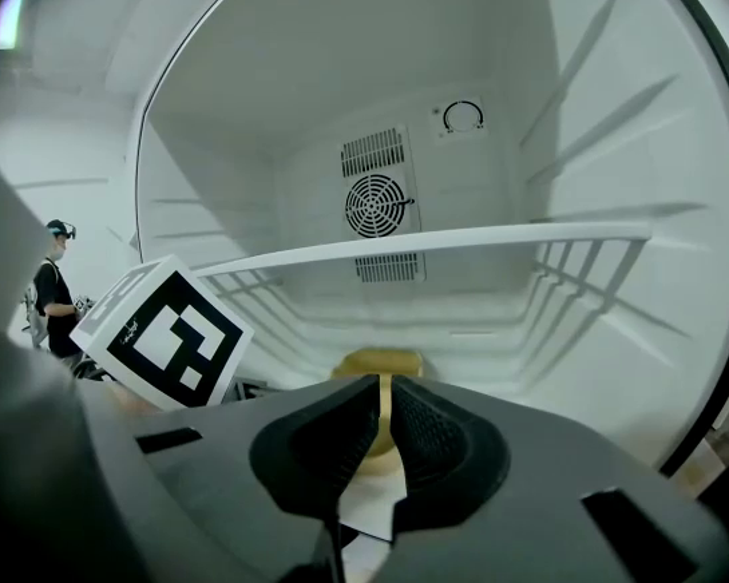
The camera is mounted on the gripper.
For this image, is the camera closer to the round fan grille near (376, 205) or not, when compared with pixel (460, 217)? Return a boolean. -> false
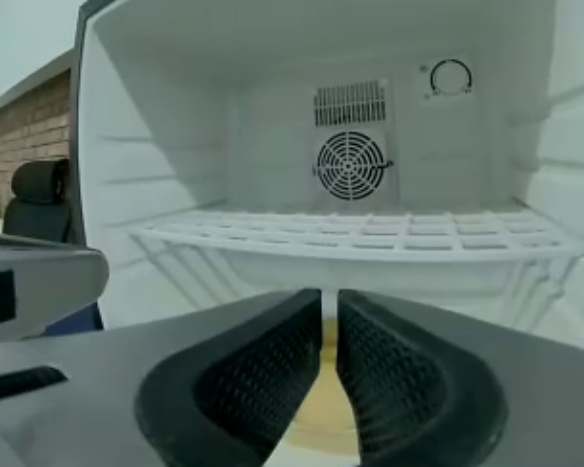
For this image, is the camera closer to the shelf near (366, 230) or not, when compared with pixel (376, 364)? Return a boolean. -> false
